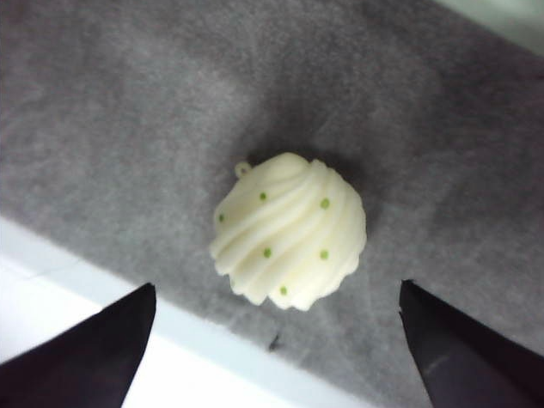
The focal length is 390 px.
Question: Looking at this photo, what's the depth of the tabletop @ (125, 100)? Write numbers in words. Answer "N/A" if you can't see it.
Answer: Fifteen centimetres.

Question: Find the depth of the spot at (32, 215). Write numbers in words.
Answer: Seventeen centimetres.

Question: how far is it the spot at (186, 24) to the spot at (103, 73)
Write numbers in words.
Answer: Four centimetres.

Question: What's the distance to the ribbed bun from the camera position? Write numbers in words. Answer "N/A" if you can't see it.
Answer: Thirteen centimetres.

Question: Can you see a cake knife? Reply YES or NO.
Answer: NO.

